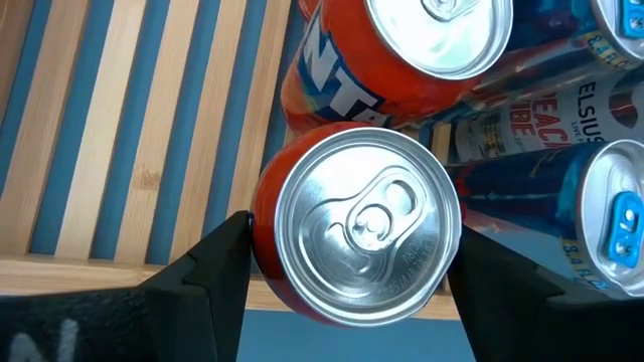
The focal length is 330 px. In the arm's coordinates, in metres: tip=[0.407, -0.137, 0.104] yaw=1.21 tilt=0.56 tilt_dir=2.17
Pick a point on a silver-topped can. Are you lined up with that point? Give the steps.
Silver-topped can: at (356, 211)
Spot straight below the gripper: (359, 236)
Gap right in the image ≈ -0.012 m
Gap up in the image ≈ 0.008 m
Image right, in the arm's axes = (cos(yaw), sin(yaw)) = (cos(1.21), sin(1.21)) = (0.353, 0.936)
Image up, in the arm's axes = (-sin(yaw), cos(yaw)) = (-0.936, 0.353)
Move = gap right × image right + gap up × image up = -0.012 × (0.353, 0.936) + 0.008 × (-0.936, 0.353) = (-0.012, -0.008) m
Target = tip + move = (0.407, -0.137) + (-0.012, -0.008) = (0.395, -0.145) m
Length of the move = √((-0.012)² + (-0.008)²) = 0.014 m
Lined up (within 0.02 m)? 0.014 < 0.02, so yes
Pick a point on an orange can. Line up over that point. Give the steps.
Orange can: at (392, 59)
Spot straight below the gripper: (359, 236)
Gap right in the image ≈ 0.002 m
Gap up in the image ≈ 0.053 m
Image right, in the arm's axes = (cos(yaw), sin(yaw)) = (cos(1.21), sin(1.21)) = (0.353, 0.936)
Image up, in the arm's axes = (-sin(yaw), cos(yaw)) = (-0.936, 0.353)
Move = gap right × image right + gap up × image up = 0.002 × (0.353, 0.936) + 0.053 × (-0.936, 0.353) = (-0.049, 0.021) m
Target = tip + move = (0.407, -0.137) + (-0.049, 0.021) = (0.358, -0.116) m
Length of the move = √((-0.049)² + 0.021²) = 0.053 m
Already lined up (within 0.02 m)? 0.053 ≥ 0.02, so no
